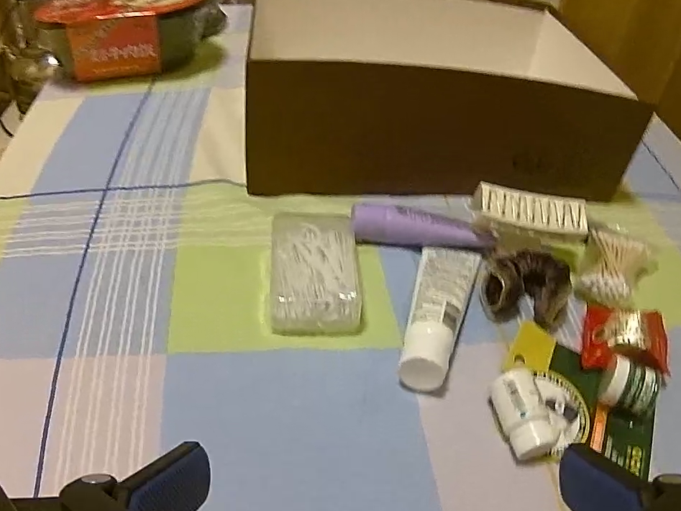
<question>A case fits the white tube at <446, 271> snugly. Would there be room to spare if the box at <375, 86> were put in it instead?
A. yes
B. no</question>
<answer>B. no</answer>
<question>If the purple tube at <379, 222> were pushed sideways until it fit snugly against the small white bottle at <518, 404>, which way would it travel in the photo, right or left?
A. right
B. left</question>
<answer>A. right</answer>
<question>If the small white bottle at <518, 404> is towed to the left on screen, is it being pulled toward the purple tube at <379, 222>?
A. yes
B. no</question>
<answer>A. yes</answer>
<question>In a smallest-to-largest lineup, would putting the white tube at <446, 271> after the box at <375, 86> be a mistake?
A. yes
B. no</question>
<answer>A. yes</answer>
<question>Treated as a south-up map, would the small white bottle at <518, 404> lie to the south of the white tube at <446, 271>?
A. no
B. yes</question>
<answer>A. no</answer>
